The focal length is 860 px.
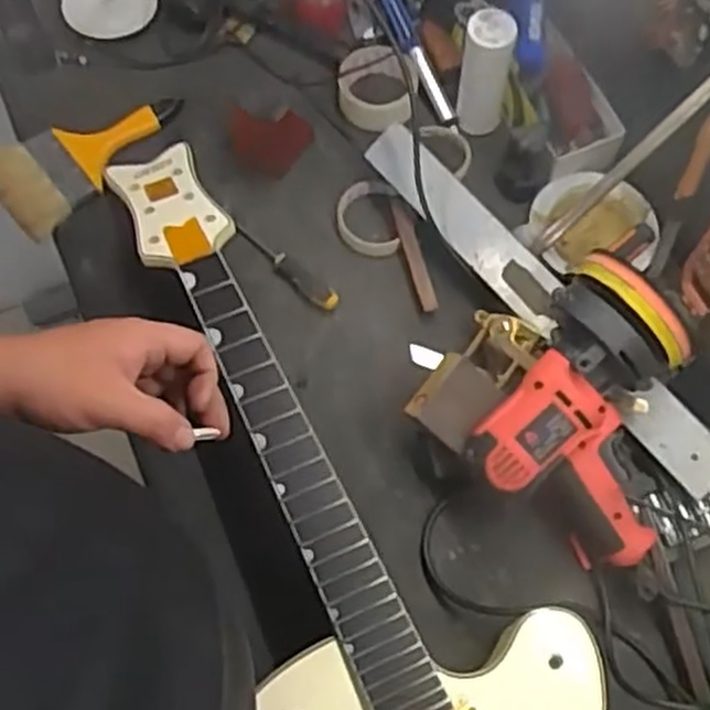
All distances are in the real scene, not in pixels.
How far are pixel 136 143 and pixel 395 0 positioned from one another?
33.5cm

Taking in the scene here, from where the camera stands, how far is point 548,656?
65.3 cm

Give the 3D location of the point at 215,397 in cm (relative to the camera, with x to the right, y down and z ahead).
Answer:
(-9.2, 2.9, 57.4)

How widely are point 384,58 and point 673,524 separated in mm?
584

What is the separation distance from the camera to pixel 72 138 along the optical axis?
3.136 ft

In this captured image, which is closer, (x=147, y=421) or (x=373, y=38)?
(x=147, y=421)

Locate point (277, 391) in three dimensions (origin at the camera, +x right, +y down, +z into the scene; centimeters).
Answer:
(-6.8, 3.3, 75.5)

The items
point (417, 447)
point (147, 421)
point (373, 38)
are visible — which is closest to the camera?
point (147, 421)

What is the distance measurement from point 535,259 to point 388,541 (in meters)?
0.305

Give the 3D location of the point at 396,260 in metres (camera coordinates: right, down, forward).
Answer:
(0.044, -0.100, 0.917)

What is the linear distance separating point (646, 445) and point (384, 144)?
16.31 inches

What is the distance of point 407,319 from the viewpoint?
892mm

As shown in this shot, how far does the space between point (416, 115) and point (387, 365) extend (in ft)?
0.975

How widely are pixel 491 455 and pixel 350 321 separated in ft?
0.818

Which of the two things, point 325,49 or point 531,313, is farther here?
point 325,49

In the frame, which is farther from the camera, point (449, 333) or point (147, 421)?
point (449, 333)

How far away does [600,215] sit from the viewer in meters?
0.924

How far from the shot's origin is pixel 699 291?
2.769ft

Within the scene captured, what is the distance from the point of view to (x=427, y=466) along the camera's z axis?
79.5 centimetres

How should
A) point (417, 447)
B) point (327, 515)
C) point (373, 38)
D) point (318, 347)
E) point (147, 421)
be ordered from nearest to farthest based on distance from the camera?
1. point (147, 421)
2. point (327, 515)
3. point (417, 447)
4. point (318, 347)
5. point (373, 38)

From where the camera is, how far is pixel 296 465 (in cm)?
71.9

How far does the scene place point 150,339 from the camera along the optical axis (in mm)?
550

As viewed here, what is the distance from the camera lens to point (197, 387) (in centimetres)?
56.1
